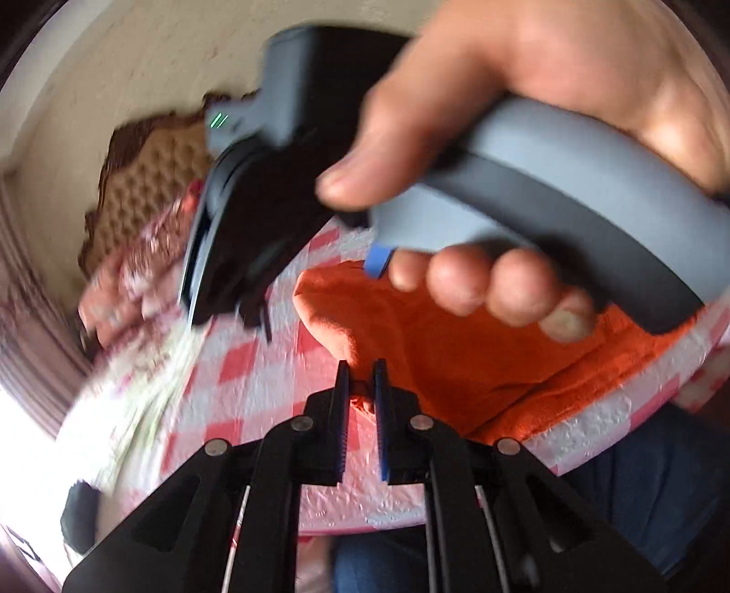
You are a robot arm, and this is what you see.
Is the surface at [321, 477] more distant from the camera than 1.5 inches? yes
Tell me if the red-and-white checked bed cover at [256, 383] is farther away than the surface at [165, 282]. no
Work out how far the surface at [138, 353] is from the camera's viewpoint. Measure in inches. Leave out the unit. 35
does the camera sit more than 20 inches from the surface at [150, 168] yes
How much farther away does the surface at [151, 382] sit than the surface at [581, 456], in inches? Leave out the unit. 22
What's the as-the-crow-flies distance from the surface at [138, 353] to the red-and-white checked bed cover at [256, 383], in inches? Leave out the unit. 41
